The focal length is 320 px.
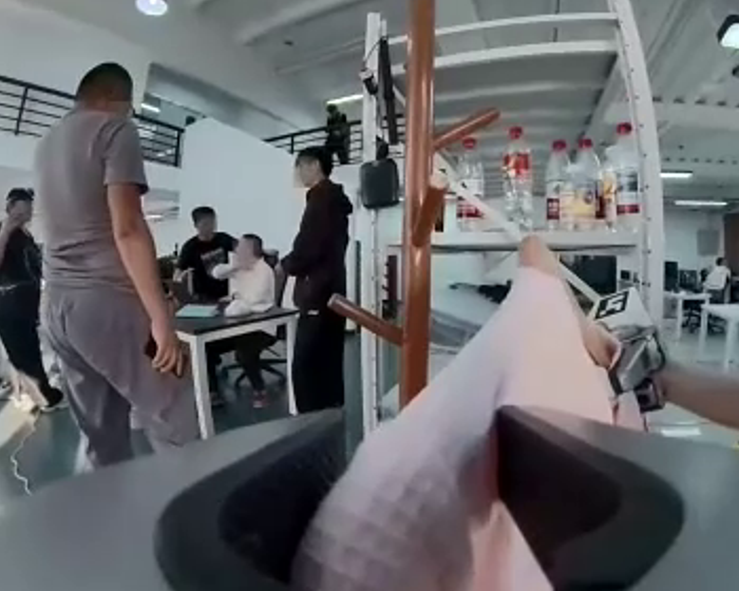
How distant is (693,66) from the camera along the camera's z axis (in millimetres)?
1351

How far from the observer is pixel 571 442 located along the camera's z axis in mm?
59

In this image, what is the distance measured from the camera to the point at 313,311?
1.68 m

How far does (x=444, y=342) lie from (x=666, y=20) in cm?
250.5

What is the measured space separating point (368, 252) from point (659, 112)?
3.55 m

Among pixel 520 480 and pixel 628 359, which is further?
pixel 628 359

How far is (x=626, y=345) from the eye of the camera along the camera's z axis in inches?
12.13

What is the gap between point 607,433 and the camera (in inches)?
2.32

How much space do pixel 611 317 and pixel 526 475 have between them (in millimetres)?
415

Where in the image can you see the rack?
(419, 148)

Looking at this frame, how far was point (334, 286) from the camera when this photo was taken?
167.6 centimetres

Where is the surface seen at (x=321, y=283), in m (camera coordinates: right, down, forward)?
(-0.246, -0.058, 1.657)

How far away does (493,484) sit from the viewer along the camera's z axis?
3.47 inches

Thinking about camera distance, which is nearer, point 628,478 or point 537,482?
point 628,478

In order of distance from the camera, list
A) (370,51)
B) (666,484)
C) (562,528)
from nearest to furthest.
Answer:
(666,484) < (562,528) < (370,51)

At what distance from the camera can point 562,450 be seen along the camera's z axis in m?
0.06

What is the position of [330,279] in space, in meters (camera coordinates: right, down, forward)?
(-0.204, -0.081, 1.665)

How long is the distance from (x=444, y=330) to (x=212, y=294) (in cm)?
216.9
